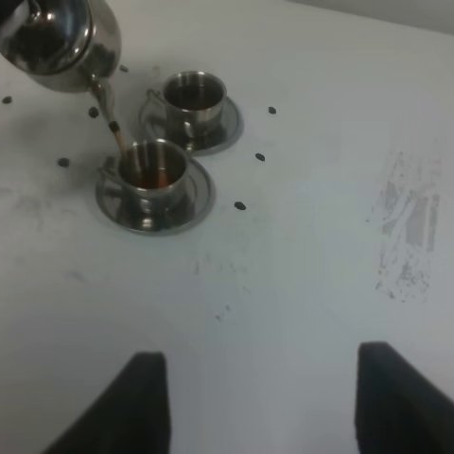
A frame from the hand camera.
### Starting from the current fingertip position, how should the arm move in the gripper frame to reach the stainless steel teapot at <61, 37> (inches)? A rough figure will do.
left: 4 in, then up: 2 in, then forward: 11 in

